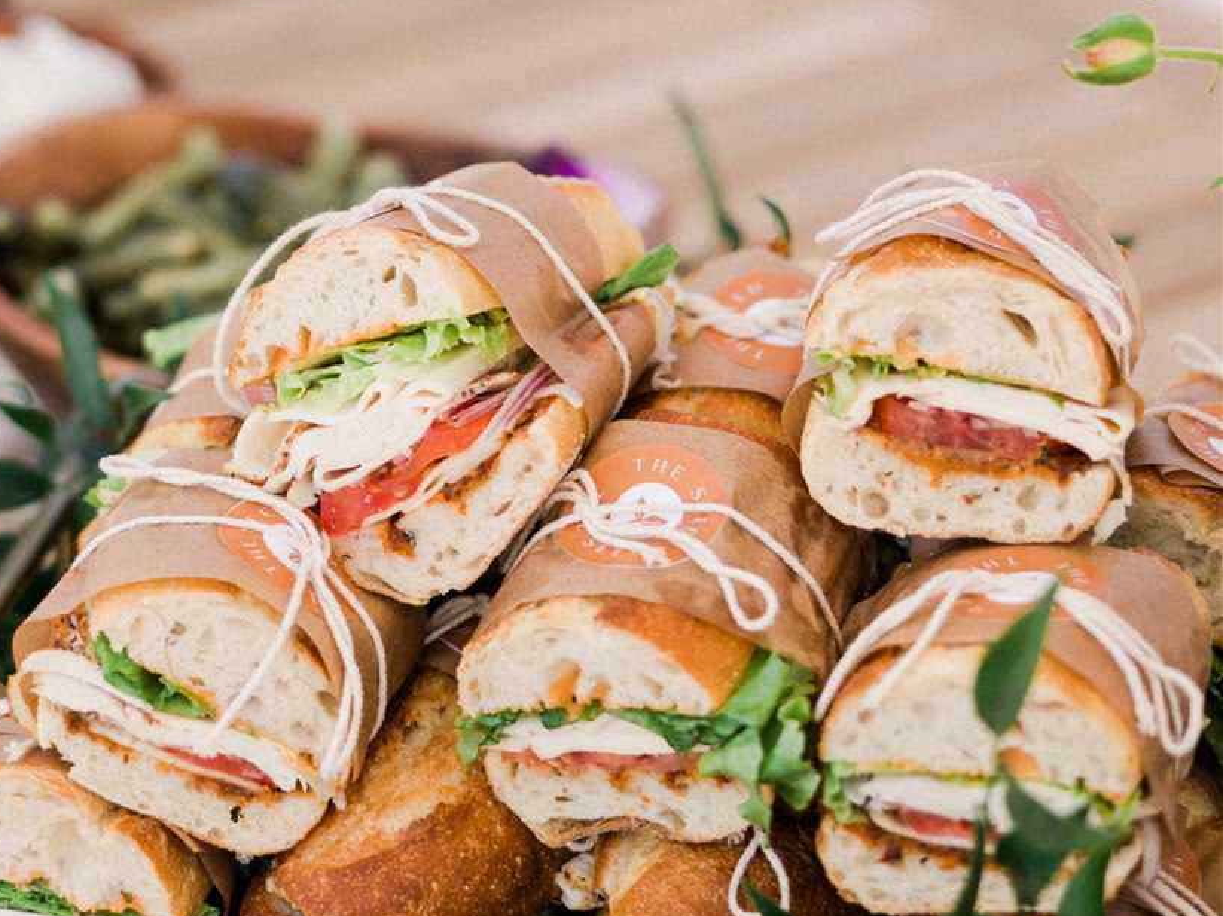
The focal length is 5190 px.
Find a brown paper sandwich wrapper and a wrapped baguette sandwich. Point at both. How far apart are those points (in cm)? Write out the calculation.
Brown paper sandwich wrapper: pixel (542, 280), depth ≈ 135.6 cm
Wrapped baguette sandwich: pixel (661, 637), depth ≈ 127.1 cm
Difference in the image plane ≈ 8.8 cm
Depth difference = 135.6 - 127.1 = 8.5 cm
Straight-line distance = √(difference in the image plane² + depth difference²) = √(8.8² + 8.5²) = 12.2 cm
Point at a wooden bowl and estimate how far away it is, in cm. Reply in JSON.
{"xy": [103, 170], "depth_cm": 171.9}
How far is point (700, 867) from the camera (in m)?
1.302
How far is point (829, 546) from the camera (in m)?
1.329
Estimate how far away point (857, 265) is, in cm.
130.6
